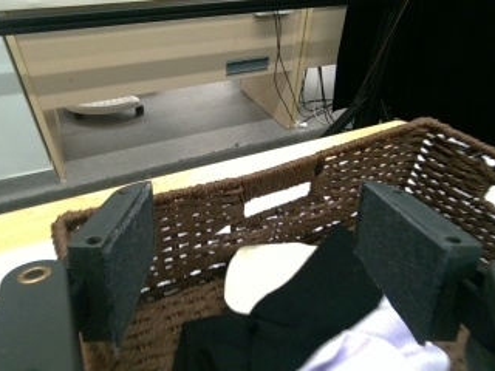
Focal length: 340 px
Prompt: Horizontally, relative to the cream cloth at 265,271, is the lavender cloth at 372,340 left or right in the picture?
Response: Right.

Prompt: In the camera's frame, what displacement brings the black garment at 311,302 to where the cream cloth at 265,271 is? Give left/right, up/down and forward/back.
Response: Left: 0.037 m / up: 0.021 m / forward: 0.024 m.

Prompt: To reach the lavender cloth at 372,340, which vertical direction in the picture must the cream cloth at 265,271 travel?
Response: Down.

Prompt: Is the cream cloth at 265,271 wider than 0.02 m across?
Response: Yes.

